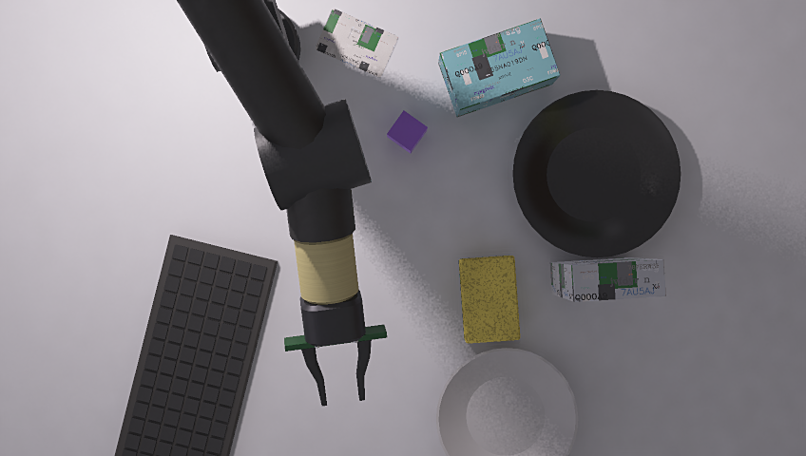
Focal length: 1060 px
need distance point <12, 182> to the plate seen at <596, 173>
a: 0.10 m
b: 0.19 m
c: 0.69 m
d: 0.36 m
c
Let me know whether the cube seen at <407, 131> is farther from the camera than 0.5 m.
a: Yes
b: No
a
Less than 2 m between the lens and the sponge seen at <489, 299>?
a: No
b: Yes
b
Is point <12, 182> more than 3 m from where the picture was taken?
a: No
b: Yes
a
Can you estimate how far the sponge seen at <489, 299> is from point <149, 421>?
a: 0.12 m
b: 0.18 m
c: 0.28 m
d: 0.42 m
d
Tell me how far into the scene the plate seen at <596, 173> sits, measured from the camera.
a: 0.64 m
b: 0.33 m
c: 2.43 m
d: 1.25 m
d
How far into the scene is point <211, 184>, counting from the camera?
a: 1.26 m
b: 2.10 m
a
